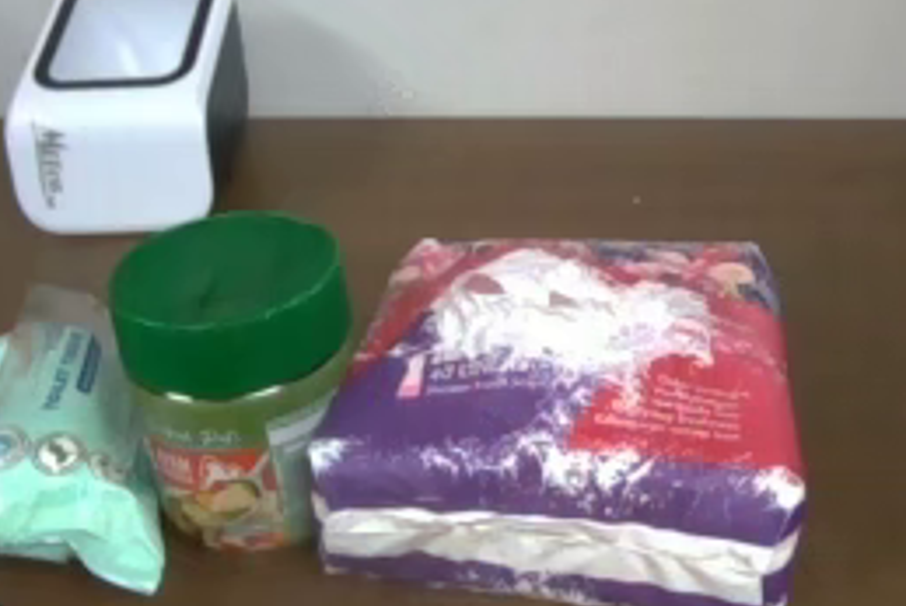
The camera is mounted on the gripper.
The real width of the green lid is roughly 6.0 cm.
